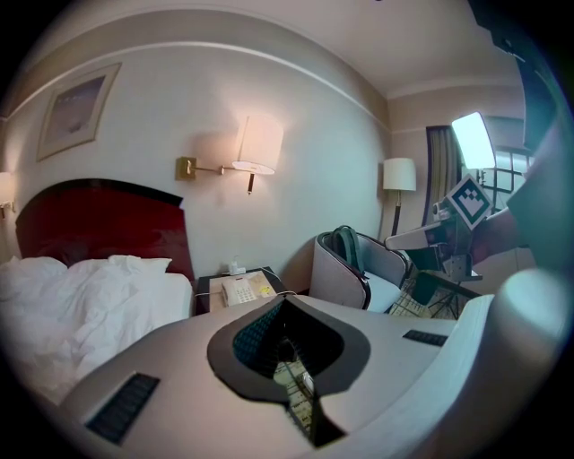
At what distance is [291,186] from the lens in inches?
38.94

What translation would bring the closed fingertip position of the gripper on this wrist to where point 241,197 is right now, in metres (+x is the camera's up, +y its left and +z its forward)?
(0.237, 0.279, 0.727)

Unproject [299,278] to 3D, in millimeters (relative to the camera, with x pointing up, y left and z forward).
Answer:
(-497, -141, 1239)

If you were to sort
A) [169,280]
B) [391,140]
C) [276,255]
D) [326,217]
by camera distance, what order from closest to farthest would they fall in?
[169,280]
[276,255]
[326,217]
[391,140]

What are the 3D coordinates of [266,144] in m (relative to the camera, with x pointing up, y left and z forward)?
(0.409, 0.087, 0.618)

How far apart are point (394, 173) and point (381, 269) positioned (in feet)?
3.739

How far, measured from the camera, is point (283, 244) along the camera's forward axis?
1.067m

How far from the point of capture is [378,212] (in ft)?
5.680

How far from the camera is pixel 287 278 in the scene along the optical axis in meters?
1.168

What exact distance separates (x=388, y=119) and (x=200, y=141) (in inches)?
104.13

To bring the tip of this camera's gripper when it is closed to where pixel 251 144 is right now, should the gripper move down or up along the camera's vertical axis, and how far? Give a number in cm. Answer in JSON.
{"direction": "up", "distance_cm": 44.6}

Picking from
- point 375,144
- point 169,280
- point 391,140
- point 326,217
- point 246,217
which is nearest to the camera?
point 169,280

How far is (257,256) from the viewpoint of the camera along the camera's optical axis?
38.69 inches

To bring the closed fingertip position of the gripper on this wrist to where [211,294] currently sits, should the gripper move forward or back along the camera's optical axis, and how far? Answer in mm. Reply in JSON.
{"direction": "forward", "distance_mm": 543}

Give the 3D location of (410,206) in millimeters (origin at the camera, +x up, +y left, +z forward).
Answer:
(269, -1724, 1455)

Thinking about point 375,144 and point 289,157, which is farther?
point 375,144

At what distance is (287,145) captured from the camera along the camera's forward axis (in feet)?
2.949

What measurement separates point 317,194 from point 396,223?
134.8 centimetres

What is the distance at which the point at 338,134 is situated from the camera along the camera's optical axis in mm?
1096

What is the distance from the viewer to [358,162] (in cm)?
129.9

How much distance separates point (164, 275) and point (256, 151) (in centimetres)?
83.6

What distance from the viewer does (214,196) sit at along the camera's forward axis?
2.488 ft

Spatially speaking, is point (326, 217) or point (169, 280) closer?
point (169, 280)

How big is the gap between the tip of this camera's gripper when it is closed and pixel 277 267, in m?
1.024

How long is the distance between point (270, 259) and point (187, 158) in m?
0.880

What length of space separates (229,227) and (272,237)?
0.321 metres

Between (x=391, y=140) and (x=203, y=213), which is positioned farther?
(x=391, y=140)
